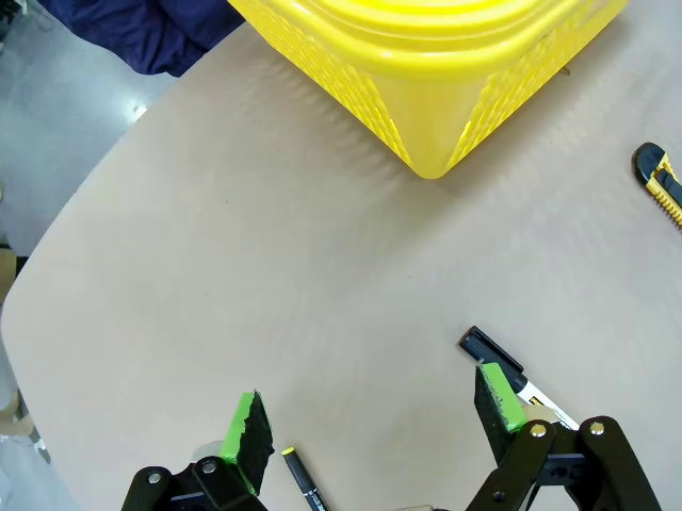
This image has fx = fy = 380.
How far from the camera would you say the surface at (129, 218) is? I'd estimate 11.5 inches.
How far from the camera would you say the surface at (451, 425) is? I'd estimate 9.2 inches.
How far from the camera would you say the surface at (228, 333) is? I'd estimate 10.5 inches.
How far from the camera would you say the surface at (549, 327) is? I'd estimate 9.0 inches.
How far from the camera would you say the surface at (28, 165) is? I'd estimate 62.2 inches.
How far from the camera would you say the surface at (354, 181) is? I'd estimate 10.3 inches.
